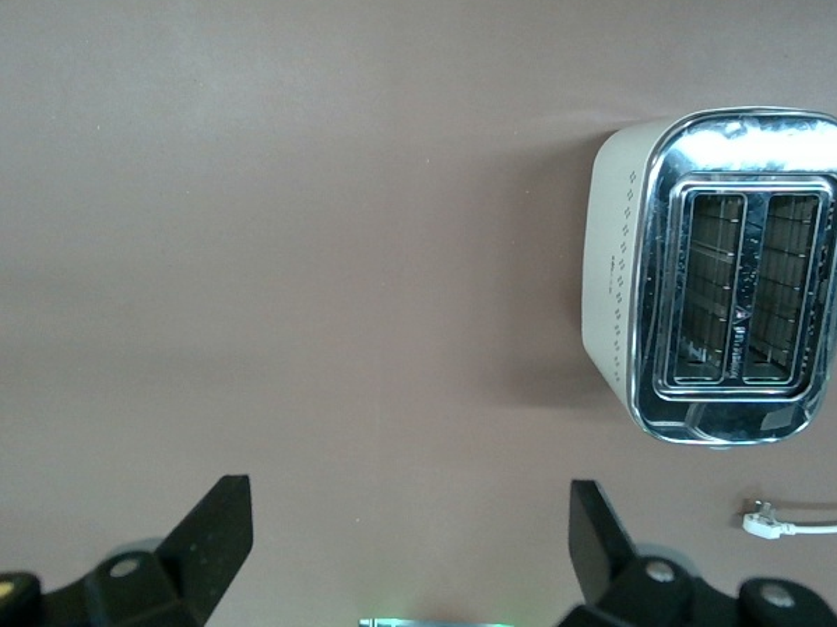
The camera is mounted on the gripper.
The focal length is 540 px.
the toaster near (721, 211) from gripper fingertips - 334mm
